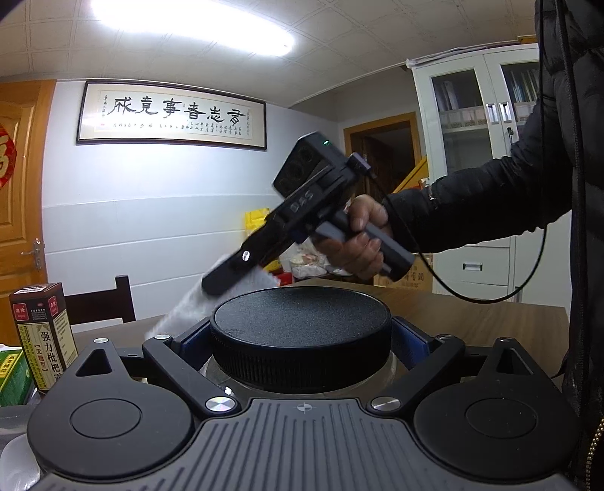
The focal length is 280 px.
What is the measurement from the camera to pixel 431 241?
0.35 metres

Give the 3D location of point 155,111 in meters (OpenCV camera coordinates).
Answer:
(-1.105, -1.057, 1.703)

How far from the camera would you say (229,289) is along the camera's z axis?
20.8cm

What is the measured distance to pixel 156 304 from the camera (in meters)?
1.81

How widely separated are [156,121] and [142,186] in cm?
51.1

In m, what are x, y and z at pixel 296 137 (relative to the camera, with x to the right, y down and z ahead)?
(-0.072, -1.171, 2.700)

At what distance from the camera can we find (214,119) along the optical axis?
81.19 inches

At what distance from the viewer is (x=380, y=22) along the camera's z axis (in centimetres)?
119.0

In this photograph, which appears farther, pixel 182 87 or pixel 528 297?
pixel 182 87

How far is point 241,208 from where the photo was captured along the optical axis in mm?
2308

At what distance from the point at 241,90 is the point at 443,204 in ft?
7.68

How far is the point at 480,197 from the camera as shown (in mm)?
303

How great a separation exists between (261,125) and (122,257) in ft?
5.45

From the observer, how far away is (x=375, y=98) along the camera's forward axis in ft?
8.86

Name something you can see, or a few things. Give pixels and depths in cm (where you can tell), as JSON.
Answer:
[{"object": "brown carton", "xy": [42, 335]}, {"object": "black screw lid", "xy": [302, 325], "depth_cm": 11.2}]

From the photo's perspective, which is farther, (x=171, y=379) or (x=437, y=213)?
(x=437, y=213)

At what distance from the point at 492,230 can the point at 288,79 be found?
220.6cm

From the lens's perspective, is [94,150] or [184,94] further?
[184,94]
